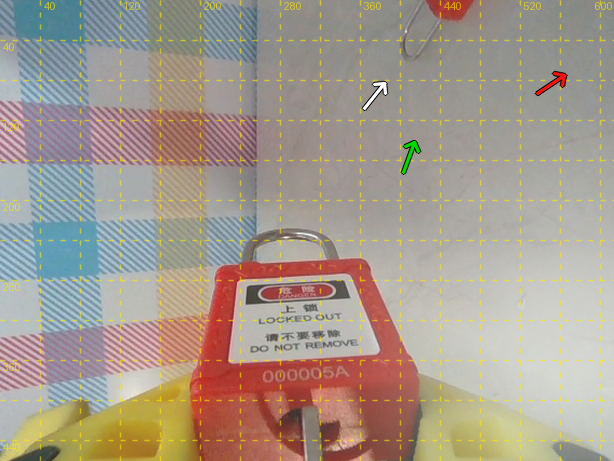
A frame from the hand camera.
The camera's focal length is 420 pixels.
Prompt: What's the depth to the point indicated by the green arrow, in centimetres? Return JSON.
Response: {"value_cm": 32.7}

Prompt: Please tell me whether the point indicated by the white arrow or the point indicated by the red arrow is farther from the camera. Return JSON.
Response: {"value": "point indicated by the white arrow"}

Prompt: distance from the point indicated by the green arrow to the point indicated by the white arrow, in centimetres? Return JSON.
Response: {"value_cm": 6.8}

